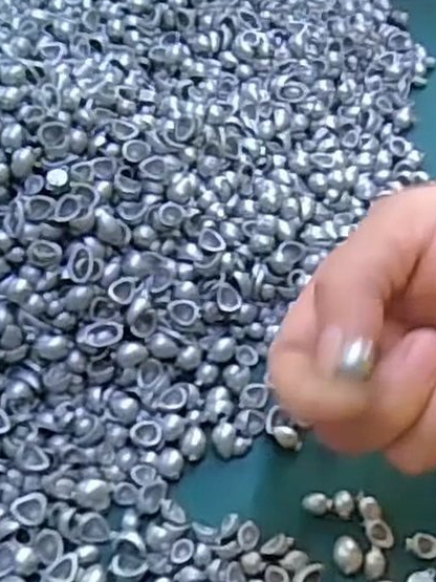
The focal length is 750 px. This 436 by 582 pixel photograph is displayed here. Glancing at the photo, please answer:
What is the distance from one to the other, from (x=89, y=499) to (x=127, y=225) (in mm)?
108

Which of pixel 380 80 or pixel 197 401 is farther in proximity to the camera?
pixel 380 80

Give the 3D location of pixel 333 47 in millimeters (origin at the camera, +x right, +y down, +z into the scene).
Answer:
(64, -133, 399)

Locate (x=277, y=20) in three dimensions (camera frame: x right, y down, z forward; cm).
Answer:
(3.2, -14.7, 39.4)

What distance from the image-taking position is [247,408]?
30.3cm

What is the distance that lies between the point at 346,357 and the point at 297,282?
0.412ft

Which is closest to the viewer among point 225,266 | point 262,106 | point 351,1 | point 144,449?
point 144,449

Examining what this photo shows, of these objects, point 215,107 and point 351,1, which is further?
point 351,1

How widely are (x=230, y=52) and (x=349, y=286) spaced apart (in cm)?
21.2

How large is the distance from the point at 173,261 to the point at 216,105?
85 mm

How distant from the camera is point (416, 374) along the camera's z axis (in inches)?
8.41

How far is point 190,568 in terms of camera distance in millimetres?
271

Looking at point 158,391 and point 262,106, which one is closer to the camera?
point 158,391

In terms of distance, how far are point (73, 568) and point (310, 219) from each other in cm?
17.2

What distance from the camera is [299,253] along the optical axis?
334 mm

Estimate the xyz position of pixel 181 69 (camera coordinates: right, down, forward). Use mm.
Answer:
(-19, -115, 380)

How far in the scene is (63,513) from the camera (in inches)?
11.07

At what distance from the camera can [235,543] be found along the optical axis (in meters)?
0.274

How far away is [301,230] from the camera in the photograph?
0.342m

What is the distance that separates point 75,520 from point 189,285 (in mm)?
99

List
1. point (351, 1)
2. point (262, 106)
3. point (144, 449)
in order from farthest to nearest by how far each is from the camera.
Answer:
1. point (351, 1)
2. point (262, 106)
3. point (144, 449)

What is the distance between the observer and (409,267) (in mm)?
216

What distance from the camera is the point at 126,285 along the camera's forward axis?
12.05 inches
